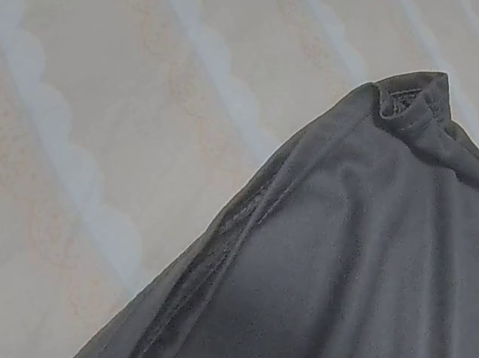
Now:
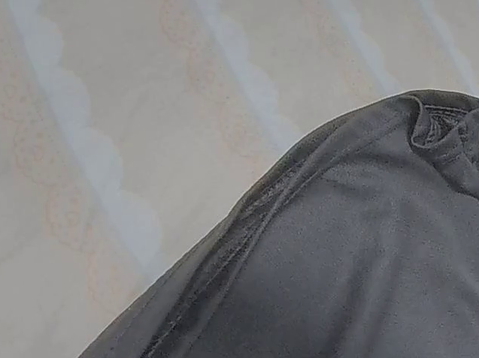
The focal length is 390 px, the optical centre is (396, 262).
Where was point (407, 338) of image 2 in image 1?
[389, 349]
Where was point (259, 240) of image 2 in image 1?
[240, 254]
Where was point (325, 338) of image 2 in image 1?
[306, 351]
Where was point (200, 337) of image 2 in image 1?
[181, 351]
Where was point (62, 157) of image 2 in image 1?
[44, 173]
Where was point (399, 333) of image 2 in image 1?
[381, 345]
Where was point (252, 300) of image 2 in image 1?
[232, 314]
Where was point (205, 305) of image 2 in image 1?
[186, 319]
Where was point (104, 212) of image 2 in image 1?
[85, 226]
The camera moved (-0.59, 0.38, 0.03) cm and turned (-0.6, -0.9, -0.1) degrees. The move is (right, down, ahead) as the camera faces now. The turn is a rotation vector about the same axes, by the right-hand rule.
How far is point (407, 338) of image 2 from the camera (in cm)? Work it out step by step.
In image 1: (389, 349)
Lens distortion: small
Corrected for the turn = (389, 349) rotated by (0.6, 0.9, 0.1) degrees = (395, 345)
Disparity in x = 395 - 407 = -12 px
Pixels from centre = 395 - 396 = -1 px
Depth = (focal length × move right - pixels from centre × move ahead) / disparity = (390 × (-0.59) - (-1) × 0.03) / (-12) = (-230.1 - (-0.03)) / (-12) = -230.07 / (-12) = 19.2 cm
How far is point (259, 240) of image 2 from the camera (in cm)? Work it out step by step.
In image 1: (240, 254)
Lens distortion: too large to triangulate
Estimated depth ≈ 15.8 cm
